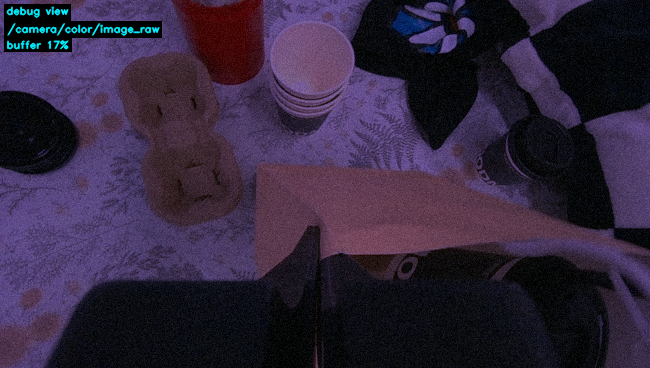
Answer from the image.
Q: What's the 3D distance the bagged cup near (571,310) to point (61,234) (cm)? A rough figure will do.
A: 52 cm
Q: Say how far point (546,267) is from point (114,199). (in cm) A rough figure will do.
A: 47 cm
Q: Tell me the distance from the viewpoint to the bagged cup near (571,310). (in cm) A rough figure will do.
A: 17 cm
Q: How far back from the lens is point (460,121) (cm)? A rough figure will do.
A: 53 cm
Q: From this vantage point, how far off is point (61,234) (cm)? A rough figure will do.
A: 41 cm
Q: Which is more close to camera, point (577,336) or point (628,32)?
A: Point (577,336)
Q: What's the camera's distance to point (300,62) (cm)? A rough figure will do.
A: 37 cm
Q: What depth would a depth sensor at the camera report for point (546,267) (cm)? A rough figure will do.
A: 17 cm
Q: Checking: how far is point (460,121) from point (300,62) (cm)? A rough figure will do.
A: 30 cm
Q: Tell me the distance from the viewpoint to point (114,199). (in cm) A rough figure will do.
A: 43 cm
